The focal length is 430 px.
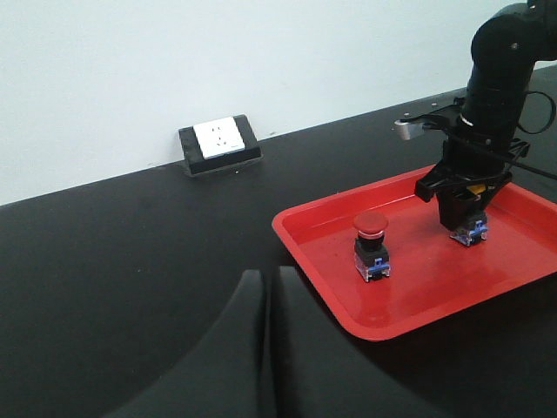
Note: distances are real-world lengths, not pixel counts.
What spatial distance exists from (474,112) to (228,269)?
0.343m

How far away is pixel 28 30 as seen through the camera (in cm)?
72.7

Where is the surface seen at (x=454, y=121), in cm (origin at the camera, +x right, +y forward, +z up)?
(20.3, 47.5, 7.5)

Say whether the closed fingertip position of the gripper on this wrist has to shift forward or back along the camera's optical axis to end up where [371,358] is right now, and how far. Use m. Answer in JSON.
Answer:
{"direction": "forward", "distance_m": 0.292}

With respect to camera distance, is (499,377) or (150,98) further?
(150,98)

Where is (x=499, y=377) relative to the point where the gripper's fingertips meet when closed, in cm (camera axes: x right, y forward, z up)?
(20.0, 25.8, -13.4)

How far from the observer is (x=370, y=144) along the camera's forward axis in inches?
33.56

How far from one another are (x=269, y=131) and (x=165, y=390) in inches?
35.65

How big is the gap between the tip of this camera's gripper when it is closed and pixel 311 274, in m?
0.369

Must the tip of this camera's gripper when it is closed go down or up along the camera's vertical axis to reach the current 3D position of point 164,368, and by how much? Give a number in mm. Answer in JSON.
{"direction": "down", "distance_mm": 151}

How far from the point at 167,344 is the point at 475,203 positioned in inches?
15.07

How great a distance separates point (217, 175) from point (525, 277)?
540 mm

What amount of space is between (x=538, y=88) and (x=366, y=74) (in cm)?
40.4

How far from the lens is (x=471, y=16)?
99.7cm

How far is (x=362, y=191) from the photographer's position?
2.070 ft

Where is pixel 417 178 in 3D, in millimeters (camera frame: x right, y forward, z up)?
(224, 655, 18)

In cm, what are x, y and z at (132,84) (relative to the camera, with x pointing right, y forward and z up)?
(-26.0, 81.9, 20.1)

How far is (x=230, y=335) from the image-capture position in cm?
8.1

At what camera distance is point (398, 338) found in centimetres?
42.8

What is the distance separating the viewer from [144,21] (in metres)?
0.775

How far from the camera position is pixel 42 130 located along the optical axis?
80.3 cm

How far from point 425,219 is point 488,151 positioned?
0.549ft

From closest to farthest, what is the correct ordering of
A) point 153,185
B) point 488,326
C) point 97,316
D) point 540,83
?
point 488,326 → point 97,316 → point 153,185 → point 540,83

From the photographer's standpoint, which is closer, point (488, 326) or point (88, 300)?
point (488, 326)

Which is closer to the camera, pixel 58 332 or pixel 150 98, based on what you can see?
pixel 58 332

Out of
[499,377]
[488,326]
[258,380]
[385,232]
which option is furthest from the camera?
[385,232]

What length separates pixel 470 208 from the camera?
0.508 meters
